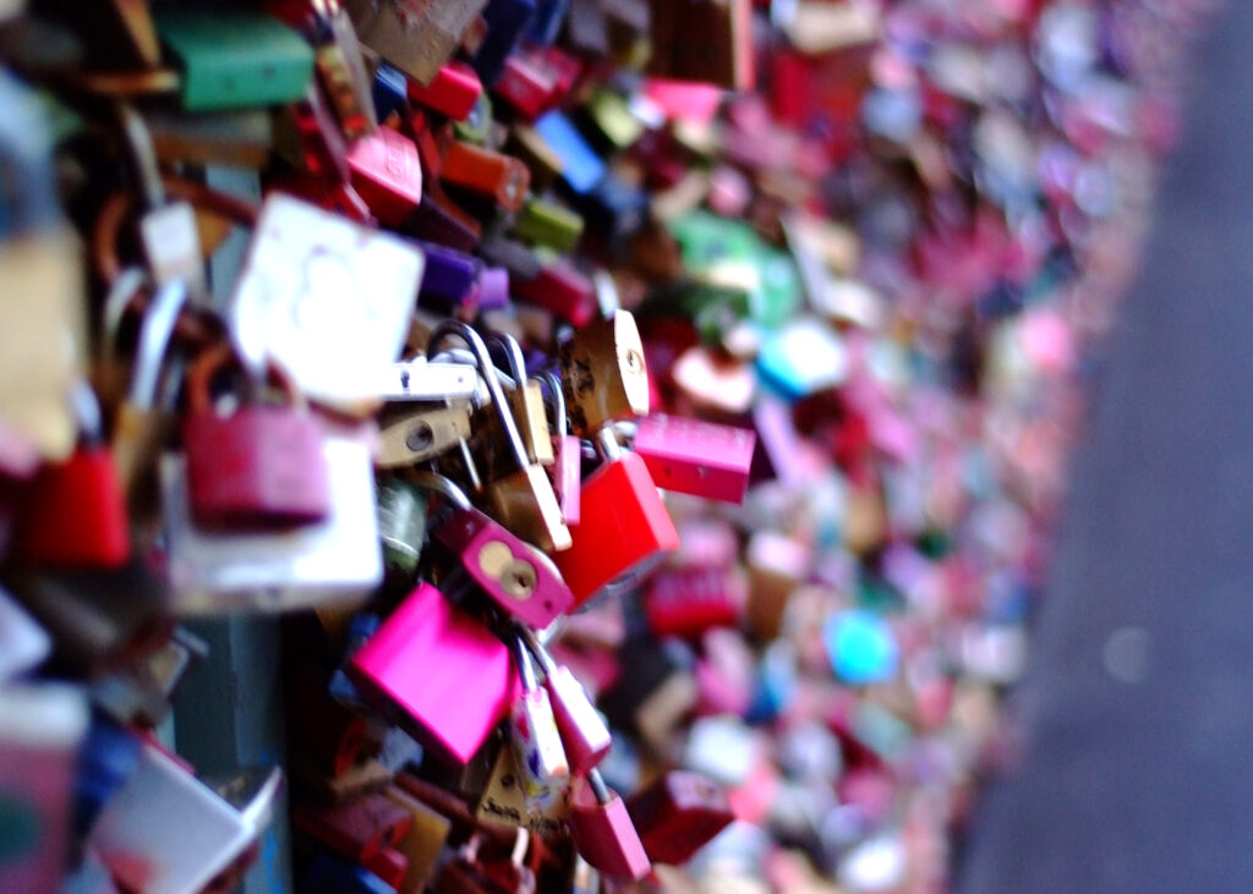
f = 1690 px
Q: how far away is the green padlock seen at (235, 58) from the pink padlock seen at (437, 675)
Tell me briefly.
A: Straight-line distance, the pink padlock seen at (437, 675) to the green padlock seen at (235, 58): 7.9 in.
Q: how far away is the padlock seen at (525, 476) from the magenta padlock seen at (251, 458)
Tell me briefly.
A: Straight-line distance, the magenta padlock seen at (251, 458) to the padlock seen at (525, 476): 6.0 in.
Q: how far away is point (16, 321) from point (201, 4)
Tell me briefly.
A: Straight-line distance, point (201, 4) to point (16, 321): 5.2 in.
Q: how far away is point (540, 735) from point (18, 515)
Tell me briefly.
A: Straight-line distance, point (18, 515) to point (540, 735): 7.4 in.
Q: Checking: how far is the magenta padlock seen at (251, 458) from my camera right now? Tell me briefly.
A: In this image, the depth of the magenta padlock seen at (251, 458) is roughly 16.6 in.
